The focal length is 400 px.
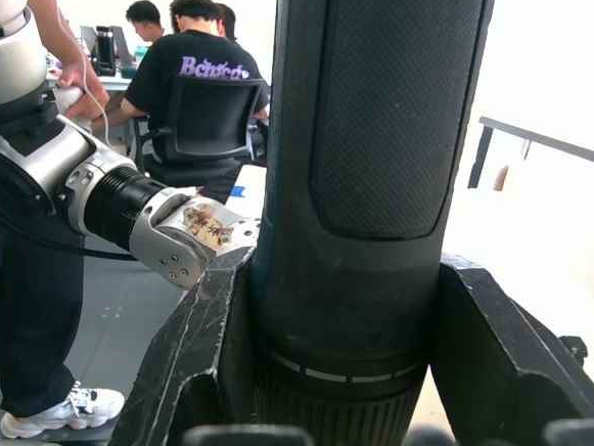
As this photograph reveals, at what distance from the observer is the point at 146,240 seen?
27.8 cm

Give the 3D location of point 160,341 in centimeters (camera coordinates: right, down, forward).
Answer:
(-2.2, 1.9, 6.5)

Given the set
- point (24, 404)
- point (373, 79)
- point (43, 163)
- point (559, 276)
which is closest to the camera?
point (373, 79)

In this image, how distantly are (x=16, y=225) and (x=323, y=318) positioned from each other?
1.069 feet

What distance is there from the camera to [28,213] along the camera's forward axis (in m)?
0.300

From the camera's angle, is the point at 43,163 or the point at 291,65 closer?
the point at 291,65

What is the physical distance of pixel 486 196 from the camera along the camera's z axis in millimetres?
671

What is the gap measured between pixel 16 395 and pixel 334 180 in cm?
111.4

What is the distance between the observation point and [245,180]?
59.9cm

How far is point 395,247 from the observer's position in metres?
0.068

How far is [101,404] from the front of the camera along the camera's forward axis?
0.987m

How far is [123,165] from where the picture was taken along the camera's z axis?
0.303 meters

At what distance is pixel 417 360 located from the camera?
80 millimetres

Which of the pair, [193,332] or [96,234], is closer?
[193,332]

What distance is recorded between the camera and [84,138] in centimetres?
30.6

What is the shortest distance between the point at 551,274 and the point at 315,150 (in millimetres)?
470

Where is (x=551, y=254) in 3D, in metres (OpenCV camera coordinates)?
(0.317, 0.039, 0.486)

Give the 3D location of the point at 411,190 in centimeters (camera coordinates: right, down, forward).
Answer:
(1.9, -0.5, 6.5)

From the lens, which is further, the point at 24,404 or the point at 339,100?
the point at 24,404

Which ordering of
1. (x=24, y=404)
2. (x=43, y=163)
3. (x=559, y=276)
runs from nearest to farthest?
(x=43, y=163)
(x=559, y=276)
(x=24, y=404)
